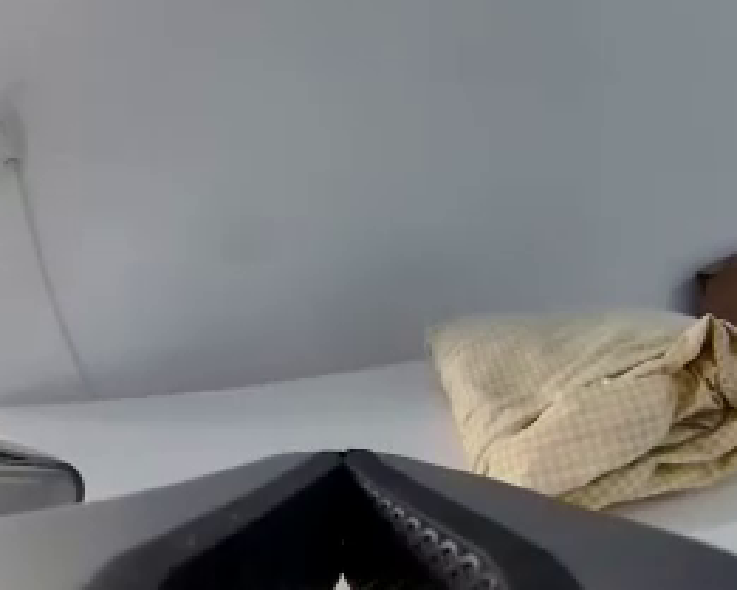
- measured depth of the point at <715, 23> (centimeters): 49.5
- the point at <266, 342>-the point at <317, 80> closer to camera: point at <317, 80>
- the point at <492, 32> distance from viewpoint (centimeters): 52.5
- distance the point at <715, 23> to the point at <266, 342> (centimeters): 88.8
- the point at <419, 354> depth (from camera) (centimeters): 64.8
